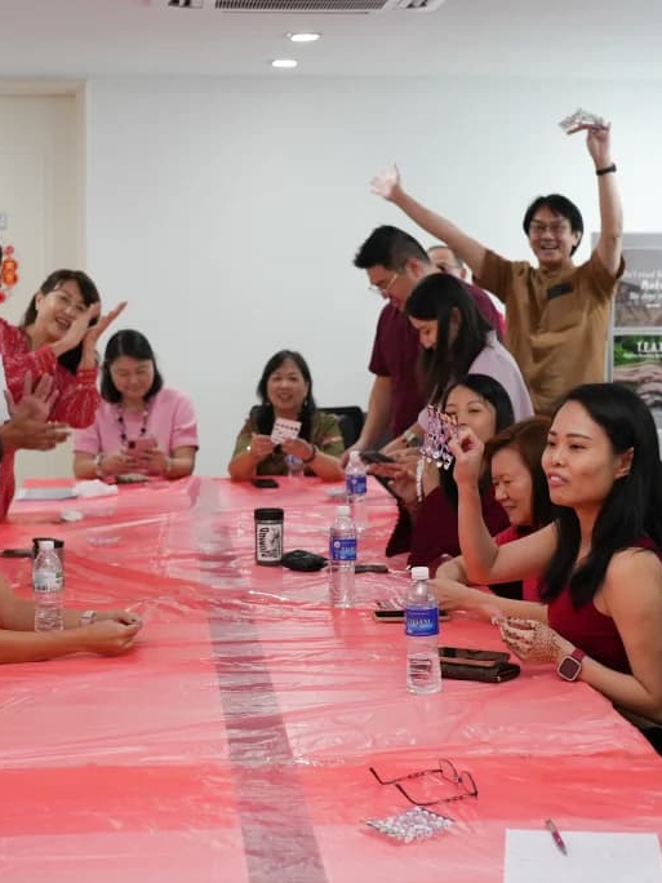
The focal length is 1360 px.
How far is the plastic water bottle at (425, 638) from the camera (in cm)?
249.4
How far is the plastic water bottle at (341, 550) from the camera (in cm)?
310.7
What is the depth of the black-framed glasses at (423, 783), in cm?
196.4
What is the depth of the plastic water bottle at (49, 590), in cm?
294.9
